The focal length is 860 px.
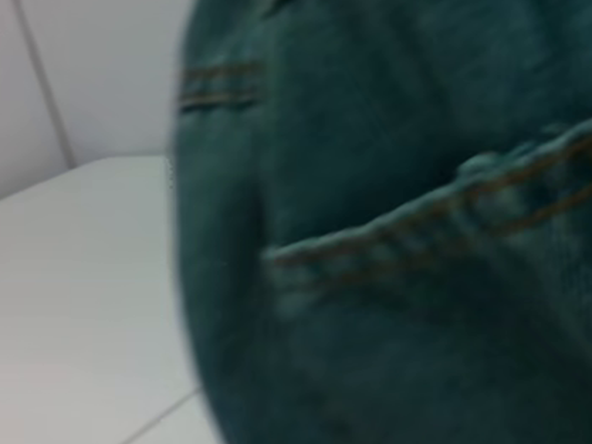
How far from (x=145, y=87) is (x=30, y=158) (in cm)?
17.9

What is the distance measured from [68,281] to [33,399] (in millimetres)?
194

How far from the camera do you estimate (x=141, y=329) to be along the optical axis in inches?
21.42

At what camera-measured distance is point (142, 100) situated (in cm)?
102.3

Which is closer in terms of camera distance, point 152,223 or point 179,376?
point 179,376

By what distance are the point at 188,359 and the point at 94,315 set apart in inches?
5.08

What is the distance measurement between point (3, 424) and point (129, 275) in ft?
0.630

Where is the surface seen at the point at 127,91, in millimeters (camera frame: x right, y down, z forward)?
(-198, -154, 1030)

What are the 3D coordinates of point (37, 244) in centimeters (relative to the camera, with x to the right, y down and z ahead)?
(-23.4, 2.1, 80.0)

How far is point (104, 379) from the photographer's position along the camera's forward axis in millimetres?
491

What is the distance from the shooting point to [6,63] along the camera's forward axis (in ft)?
3.432

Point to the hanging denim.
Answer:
[483,300]

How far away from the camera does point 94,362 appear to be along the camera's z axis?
1.691 feet

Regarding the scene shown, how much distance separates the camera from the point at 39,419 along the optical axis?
0.466 m

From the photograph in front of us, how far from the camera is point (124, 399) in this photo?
0.461 m

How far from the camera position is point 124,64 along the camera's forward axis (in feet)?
3.332

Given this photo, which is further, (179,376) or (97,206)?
(97,206)
